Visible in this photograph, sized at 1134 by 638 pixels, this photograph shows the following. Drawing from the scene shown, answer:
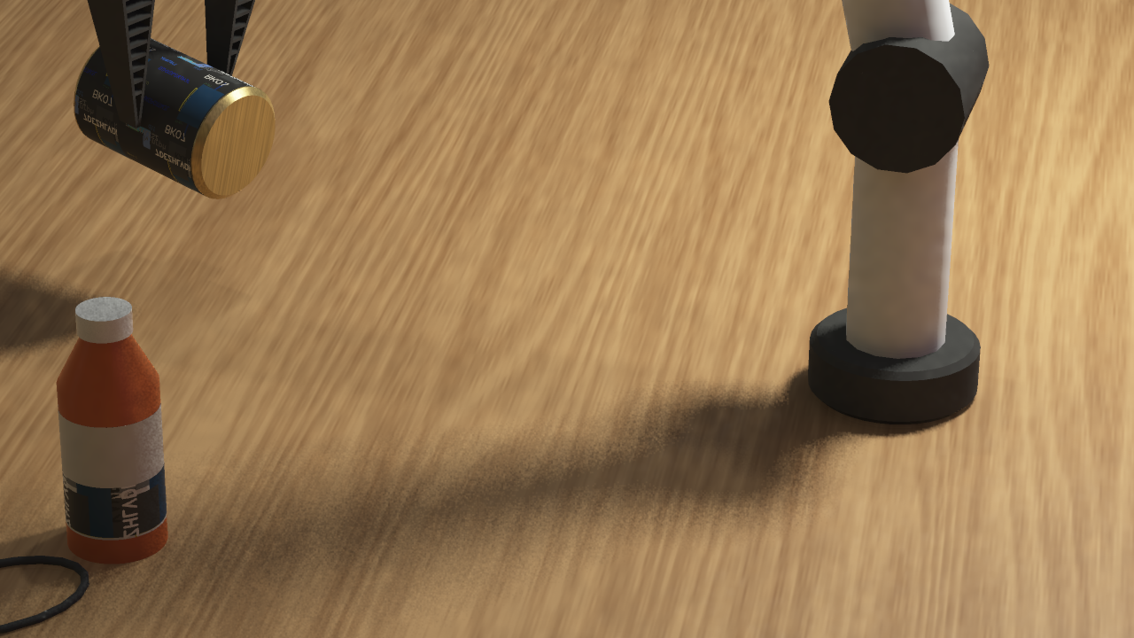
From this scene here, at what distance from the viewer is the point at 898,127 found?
1.806 m

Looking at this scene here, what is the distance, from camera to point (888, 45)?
1787mm

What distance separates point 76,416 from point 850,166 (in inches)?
28.64

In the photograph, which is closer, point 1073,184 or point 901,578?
point 901,578

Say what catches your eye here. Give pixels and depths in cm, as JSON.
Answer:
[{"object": "can", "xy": [182, 121], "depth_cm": 193.5}]

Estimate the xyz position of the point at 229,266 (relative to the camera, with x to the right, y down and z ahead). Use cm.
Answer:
(-22.0, -3.4, 207.5)

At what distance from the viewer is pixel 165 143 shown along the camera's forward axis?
1.944m

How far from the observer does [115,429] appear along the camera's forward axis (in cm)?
169.2

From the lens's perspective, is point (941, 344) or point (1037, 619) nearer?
point (1037, 619)

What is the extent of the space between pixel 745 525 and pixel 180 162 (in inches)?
16.98

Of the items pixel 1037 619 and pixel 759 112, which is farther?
pixel 759 112

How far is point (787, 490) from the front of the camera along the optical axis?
1808 mm

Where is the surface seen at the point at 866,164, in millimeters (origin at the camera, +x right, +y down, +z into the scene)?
(174, -90, 1841)

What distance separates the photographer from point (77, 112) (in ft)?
6.515

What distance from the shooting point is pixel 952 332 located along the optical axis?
191.4cm

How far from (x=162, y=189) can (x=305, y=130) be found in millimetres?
140

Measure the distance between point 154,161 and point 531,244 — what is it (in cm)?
27.9

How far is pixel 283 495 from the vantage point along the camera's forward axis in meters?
1.798
